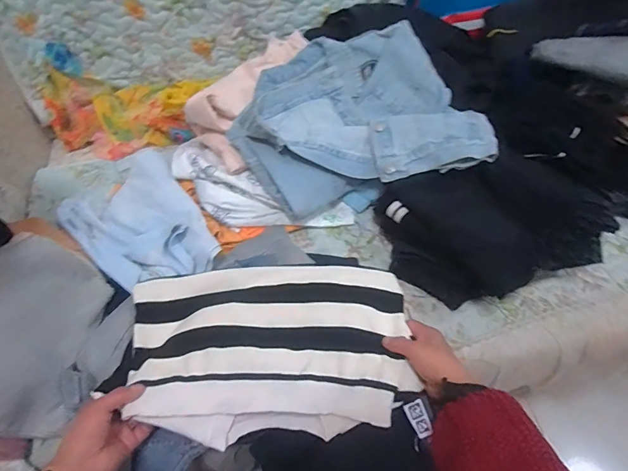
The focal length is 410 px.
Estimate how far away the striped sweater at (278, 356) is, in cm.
54.6
